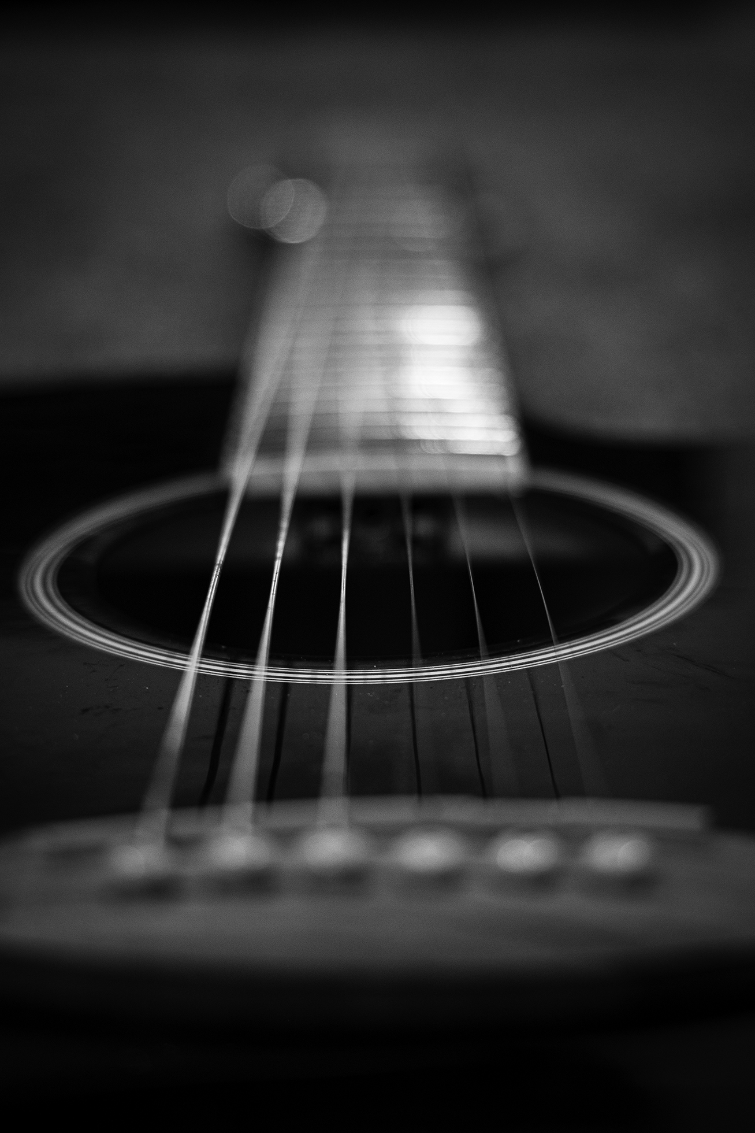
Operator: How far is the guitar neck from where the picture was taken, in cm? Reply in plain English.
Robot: Looks like 46.2 cm.
